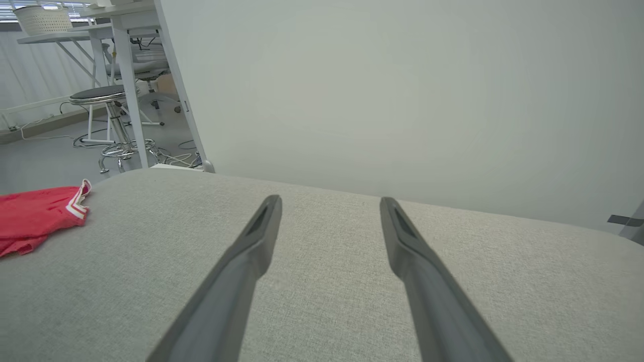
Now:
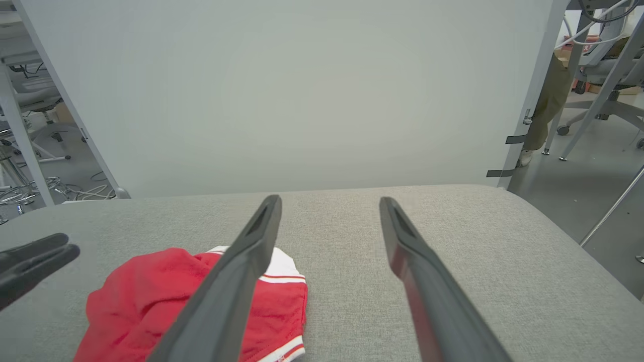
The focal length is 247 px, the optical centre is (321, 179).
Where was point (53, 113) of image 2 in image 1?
[154, 83]
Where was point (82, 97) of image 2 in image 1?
[191, 73]
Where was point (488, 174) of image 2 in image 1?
[610, 219]
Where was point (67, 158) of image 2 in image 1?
[161, 124]
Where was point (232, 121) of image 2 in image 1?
[324, 113]
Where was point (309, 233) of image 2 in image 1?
hidden
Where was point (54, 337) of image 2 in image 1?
[152, 304]
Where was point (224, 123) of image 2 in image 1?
[316, 115]
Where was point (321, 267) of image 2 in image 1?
hidden
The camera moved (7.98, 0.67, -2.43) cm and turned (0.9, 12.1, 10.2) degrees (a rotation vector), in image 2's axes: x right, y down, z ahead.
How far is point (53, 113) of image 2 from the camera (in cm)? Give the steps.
In image 1: (154, 83)
Lens distortion: too large to triangulate
Estimated depth ~ 219.4 cm
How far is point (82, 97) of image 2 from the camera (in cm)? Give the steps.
In image 1: (191, 73)
Lens distortion: too large to triangulate
Estimated depth ~ 65.6 cm
